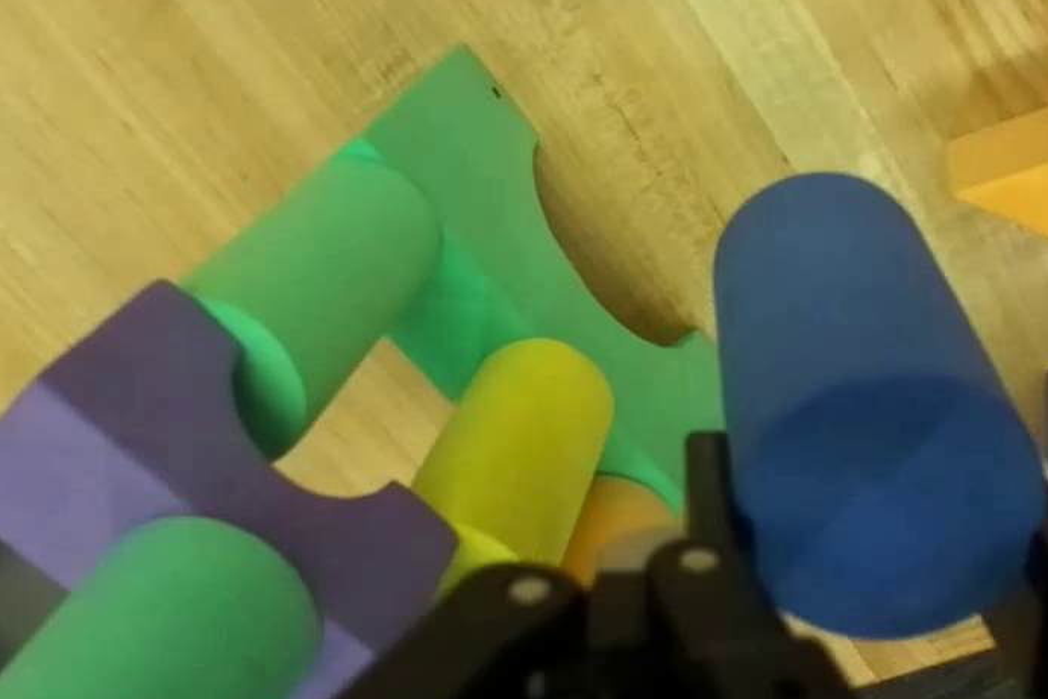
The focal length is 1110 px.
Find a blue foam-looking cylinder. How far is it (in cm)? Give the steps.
Position in the image: (878, 440)
Edge pixels: (729, 440), (993, 368)
Span in pixels = sqrt((993 - 729)**2 + (440 - 368)**2) = 274 px
True span ~ 3.5 cm
Depth = focal length * true span / span in pixels = 1110 * 3.5 / 274 = 14.2 cm
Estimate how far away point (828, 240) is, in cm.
17.7
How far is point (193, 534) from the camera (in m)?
0.17
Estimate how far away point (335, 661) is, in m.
0.19
